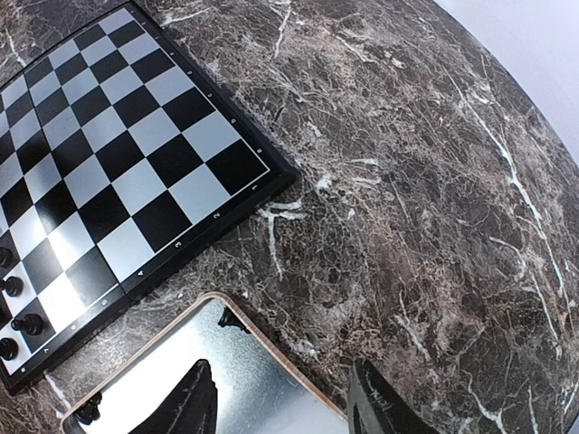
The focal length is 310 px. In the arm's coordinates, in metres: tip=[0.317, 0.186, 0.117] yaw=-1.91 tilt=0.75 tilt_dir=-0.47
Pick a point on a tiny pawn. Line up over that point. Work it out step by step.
Tiny pawn: pixel (13, 282)
Where the gripper would land: (265, 343)
Gap right in the image ≈ -0.189 m
Gap up in the image ≈ 0.027 m
Image right, in the arm's axes = (cos(yaw), sin(yaw)) = (cos(-1.91), sin(-1.91)) = (-0.333, -0.943)
Image up, in the arm's axes = (-sin(yaw), cos(yaw)) = (0.943, -0.333)
Move = gap right · image right + gap up · image up = -0.189 · (-0.333, -0.943) + 0.027 · (0.943, -0.333) = (0.088, 0.169) m
Goal = tip + move = (0.317, 0.186) + (0.088, 0.169) = (0.405, 0.355) m
Length of the move = √(0.088² + 0.169²) = 0.191 m
Lined up to begin with (within 0.02 m)? 0.191 ≥ 0.02, so no
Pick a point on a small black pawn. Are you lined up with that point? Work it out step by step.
Small black pawn: pixel (31, 325)
Where the gripper would land: (265, 343)
Gap right in the image ≈ -0.166 m
Gap up in the image ≈ -0.001 m
Image right, in the arm's axes = (cos(yaw), sin(yaw)) = (cos(-1.91), sin(-1.91)) = (-0.333, -0.943)
Image up, in the arm's axes = (-sin(yaw), cos(yaw)) = (0.943, -0.333)
Move = gap right · image right + gap up · image up = -0.166 · (-0.333, -0.943) + (-0.001) · (0.943, -0.333) = (0.054, 0.157) m
Goal = tip + move = (0.317, 0.186) + (0.054, 0.157) = (0.371, 0.343) m
Length of the move = √(0.054² + 0.157²) = 0.166 m
Lined up (within 0.02 m)? 0.166 ≥ 0.02, so no
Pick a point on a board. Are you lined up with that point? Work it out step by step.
Board: pixel (131, 163)
Where the gripper would land: (265, 343)
Gap right in the image ≈ -0.099 m
Gap up in the image ≈ 0.121 m
Image right, in the arm's axes = (cos(yaw), sin(yaw)) = (cos(-1.91), sin(-1.91)) = (-0.333, -0.943)
Image up, in the arm's axes = (-sin(yaw), cos(yaw)) = (0.943, -0.333)
Move = gap right · image right + gap up · image up = -0.099 · (-0.333, -0.943) + 0.121 · (0.943, -0.333) = (0.147, 0.053) m
Goal = tip + move = (0.317, 0.186) + (0.147, 0.053) = (0.464, 0.239) m
Length of the move = √(0.147² + 0.053²) = 0.156 m
Lined up (within 0.02 m)? 0.156 ≥ 0.02, so no
